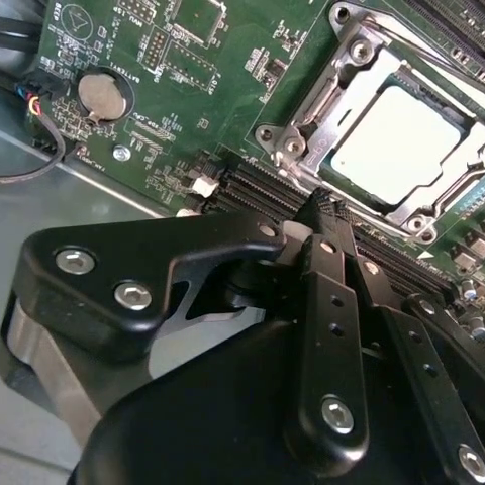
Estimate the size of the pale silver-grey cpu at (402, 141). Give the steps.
Physical size ≈ 4.3 cm
Edges: (365, 191), (429, 107)
Size in pixels = √((429 − 365)² + (191 − 107)²) = 106 px
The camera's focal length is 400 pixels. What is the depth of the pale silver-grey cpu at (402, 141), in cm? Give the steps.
Distance from the camera = focal length × physical size / size in pixels = 400 × 4.3 / 106 = 16.2 cm
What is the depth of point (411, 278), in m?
0.22
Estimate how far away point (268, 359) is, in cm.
7.7
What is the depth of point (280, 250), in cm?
11.5
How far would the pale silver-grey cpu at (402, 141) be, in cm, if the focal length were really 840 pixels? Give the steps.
Distance from the camera = focal length × physical size / size in pixels = 840 × 4.3 / 106 = 34.1 cm
